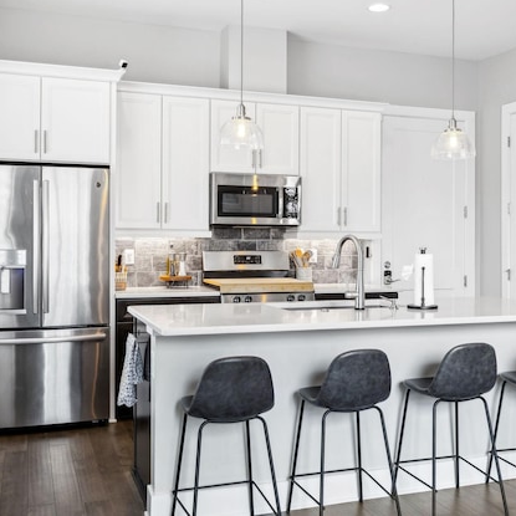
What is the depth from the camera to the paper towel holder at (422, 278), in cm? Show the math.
Opposite edges: (422, 247), (422, 309)
Physical size across the view ~ 33.4 cm
Size in the image = 309 - 247 = 62 px
Focal length ~ 690 px
Depth = focal length * physical size / size in the image = 690 * 33.4 / 62 = 371.7 cm
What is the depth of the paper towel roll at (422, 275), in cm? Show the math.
Opposite edges: (424, 249), (425, 308)
Physical size across the view ~ 31.2 cm
Size in the image = sqrt((425 - 424)**2 + (308 - 249)**2) = 59 px
Depth = focal length * physical size / size in the image = 690 * 31.2 / 59 = 364.9 cm
